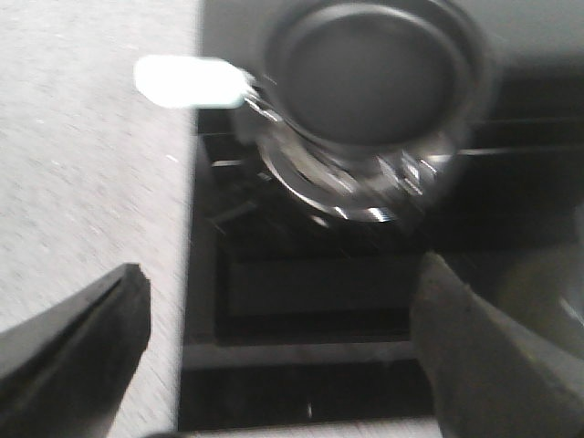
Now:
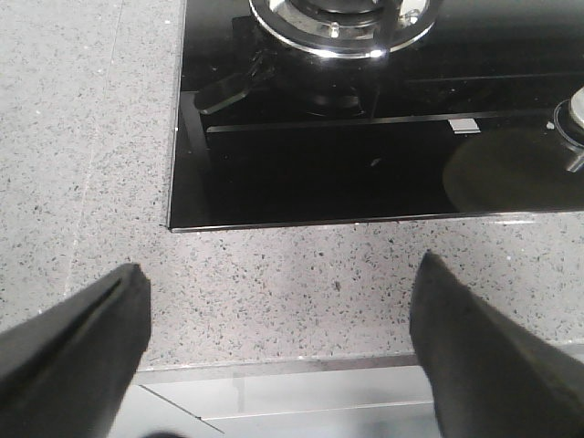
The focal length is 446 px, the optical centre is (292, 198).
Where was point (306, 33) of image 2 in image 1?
[312, 184]
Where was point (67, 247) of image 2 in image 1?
out of view
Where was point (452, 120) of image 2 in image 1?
hidden
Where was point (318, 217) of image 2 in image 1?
[322, 416]
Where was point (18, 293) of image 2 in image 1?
out of view
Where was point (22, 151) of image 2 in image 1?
hidden
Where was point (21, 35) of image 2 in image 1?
[17, 173]
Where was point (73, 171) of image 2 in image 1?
hidden
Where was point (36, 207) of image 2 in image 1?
hidden
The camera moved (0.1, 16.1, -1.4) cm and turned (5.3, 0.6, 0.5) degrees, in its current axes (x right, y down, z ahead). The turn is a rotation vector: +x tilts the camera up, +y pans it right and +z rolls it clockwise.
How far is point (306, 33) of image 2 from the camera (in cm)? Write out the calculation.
Same point in image 1: (312, 184)
Lens distortion: small
With the camera's turn undone = (312, 184) rotated by (-5.3, -0.6, -0.5) degrees = (307, 225)
Parallax in y = 225 − 33 = 192 px
Pixels from centre = 225 − 198 = 27 px
Depth = (focal length × move down − pixels from centre × move ahead) / parallax = (446 × 16.1 − 27 × (-1.4)) / 192 = (7180.6 − (-37.8)) / 192 = 7218.4 / 192 = 37.6 cm
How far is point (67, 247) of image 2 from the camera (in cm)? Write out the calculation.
Same point in image 1: out of view, so can't triangulate
Estimated depth ≈ 29.2 cm
